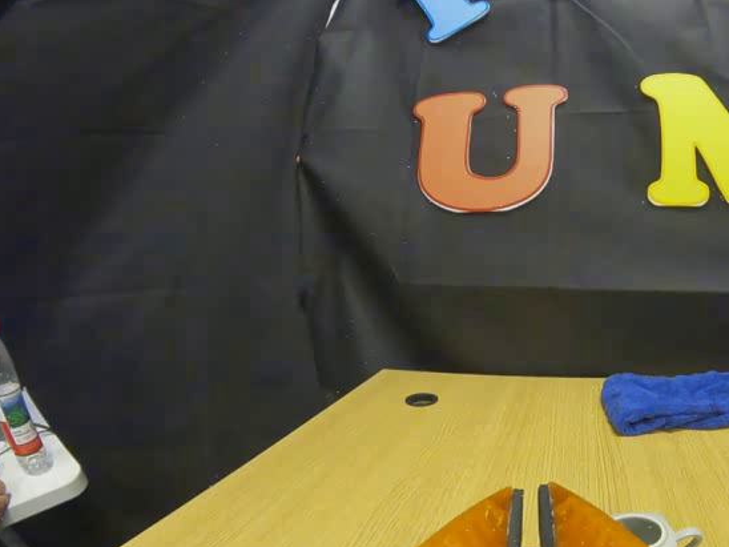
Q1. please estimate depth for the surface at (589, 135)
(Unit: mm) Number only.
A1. 616

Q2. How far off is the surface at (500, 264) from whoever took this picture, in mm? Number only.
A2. 690

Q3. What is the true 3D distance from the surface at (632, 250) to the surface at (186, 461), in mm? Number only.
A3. 898

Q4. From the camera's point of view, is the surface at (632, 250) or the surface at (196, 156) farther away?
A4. surface at (196, 156)

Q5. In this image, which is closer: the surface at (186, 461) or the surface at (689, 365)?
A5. surface at (689, 365)

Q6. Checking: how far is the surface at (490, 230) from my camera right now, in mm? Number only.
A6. 704

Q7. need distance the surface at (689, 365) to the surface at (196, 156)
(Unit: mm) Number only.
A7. 968

